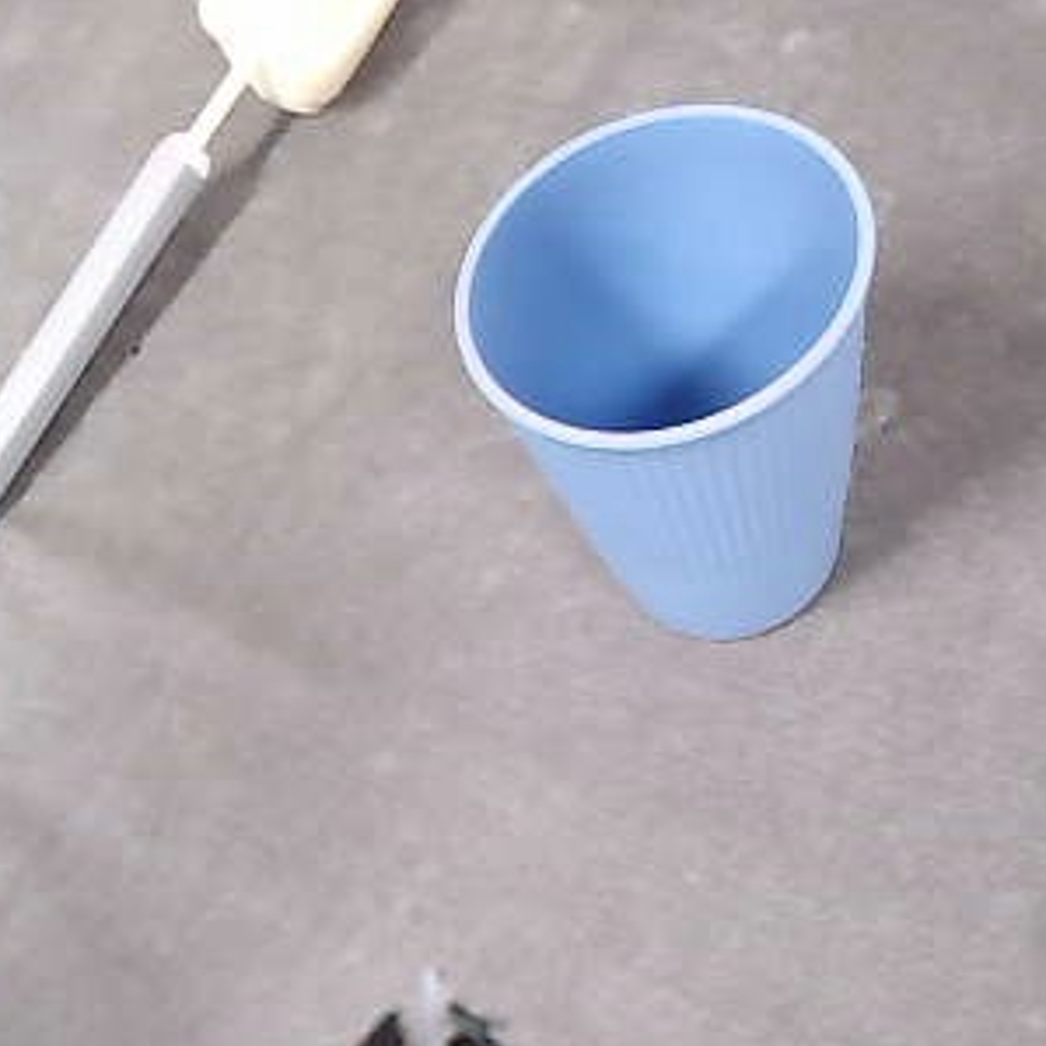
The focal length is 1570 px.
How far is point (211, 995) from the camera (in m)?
0.402
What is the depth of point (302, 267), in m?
0.491
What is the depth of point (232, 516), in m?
0.461
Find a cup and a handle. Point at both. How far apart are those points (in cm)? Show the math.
Cup: at (662, 288), depth ~ 36.8 cm
Handle: at (173, 173), depth ~ 49.2 cm
Gap across the image ~ 15.2 cm
Depth gap = 49.2 - 36.8 = 12.4 cm
Total distance = sqrt(gap across the image**2 + depth gap**2) = sqrt(15.2**2 + 12.4**2) = 19.6 cm
